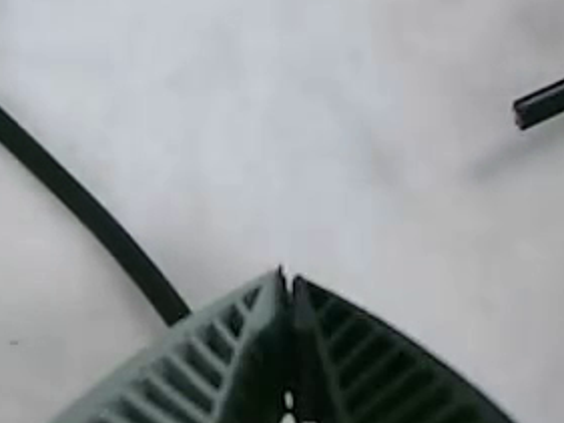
Question: Could you tell me how far apart point (464, 345) and point (177, 145) really are?
Answer: 6.0 centimeters

Question: How far apart, point to point, are point (384, 299) and point (61, 111)?
Answer: 6.5 centimeters

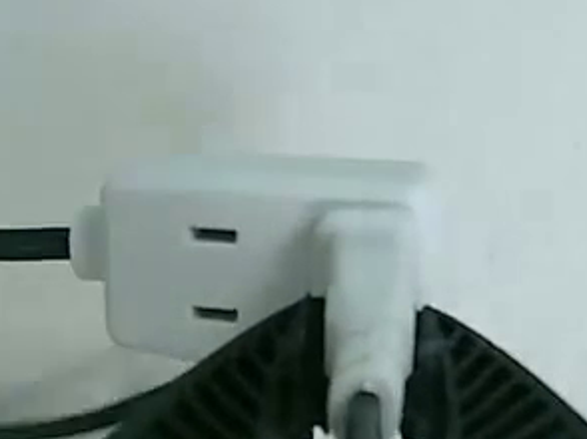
Question: Could you tell me how far apart point (570, 174) and point (386, 54) really are?
Answer: 6.0 centimeters

Question: How far apart, point to point, are point (336, 344) and point (242, 96)?
Answer: 13.8 centimeters

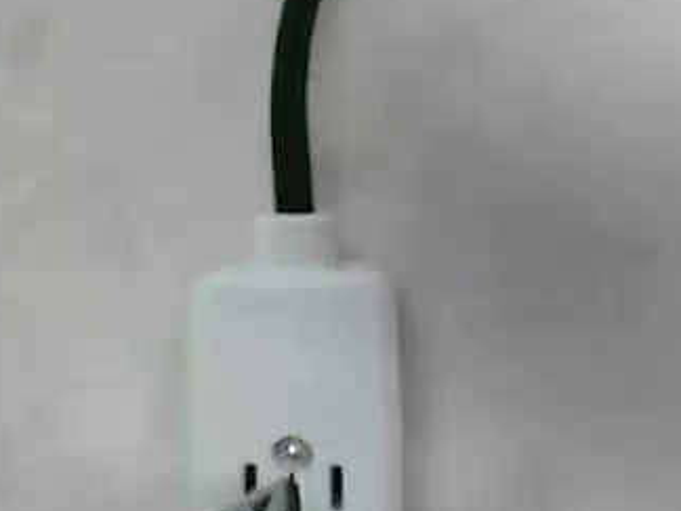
Question: Could you tell me how far apart point (385, 507) and point (568, 110) really are?
Answer: 7.1 centimeters

Question: How far apart, point to point, are point (85, 348) and point (223, 301)?
Answer: 2.7 centimeters

